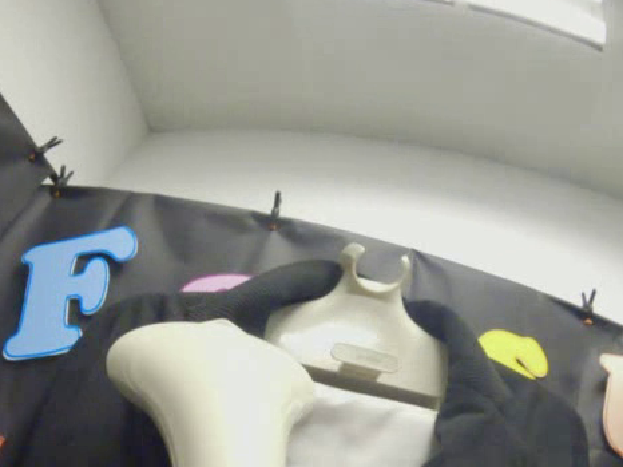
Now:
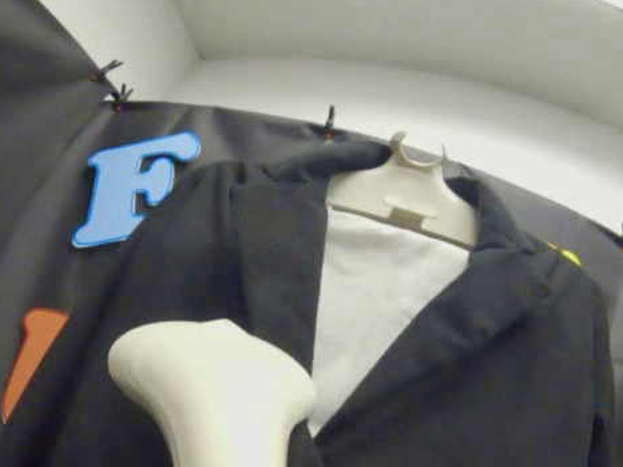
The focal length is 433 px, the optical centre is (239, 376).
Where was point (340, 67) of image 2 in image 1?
[290, 140]
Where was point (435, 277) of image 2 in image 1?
[392, 459]
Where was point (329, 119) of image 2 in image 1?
[275, 207]
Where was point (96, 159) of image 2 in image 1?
[30, 256]
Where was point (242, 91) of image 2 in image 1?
[186, 174]
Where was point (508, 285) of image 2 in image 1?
[488, 463]
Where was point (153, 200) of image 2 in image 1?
[86, 308]
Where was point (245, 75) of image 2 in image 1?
[191, 154]
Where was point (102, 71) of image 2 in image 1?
[40, 150]
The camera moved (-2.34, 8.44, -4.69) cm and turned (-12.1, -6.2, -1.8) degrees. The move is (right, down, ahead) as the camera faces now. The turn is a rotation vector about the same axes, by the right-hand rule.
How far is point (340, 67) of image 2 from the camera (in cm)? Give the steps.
Same point in image 1: (290, 140)
Lens distortion: too large to triangulate
Depth by eye ≈ 128.7 cm
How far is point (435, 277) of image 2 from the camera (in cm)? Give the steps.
Same point in image 1: (392, 459)
Lens distortion: too large to triangulate
Depth by eye ≈ 25.1 cm
